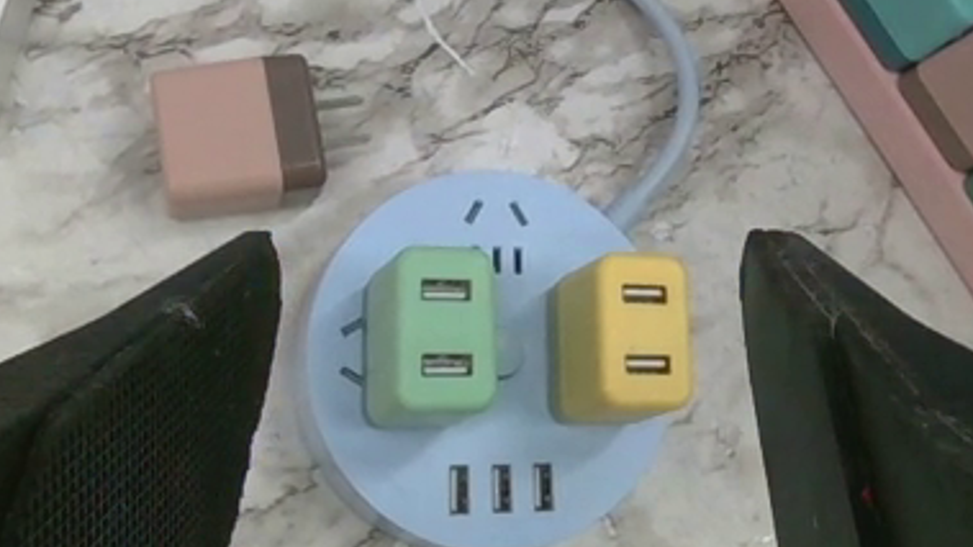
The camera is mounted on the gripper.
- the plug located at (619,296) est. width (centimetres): 3.7
